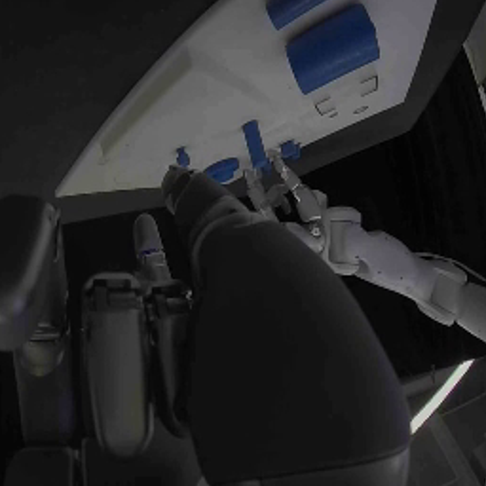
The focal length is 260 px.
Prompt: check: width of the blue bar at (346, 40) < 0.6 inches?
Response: no

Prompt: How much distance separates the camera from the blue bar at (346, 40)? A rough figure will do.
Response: 5 inches

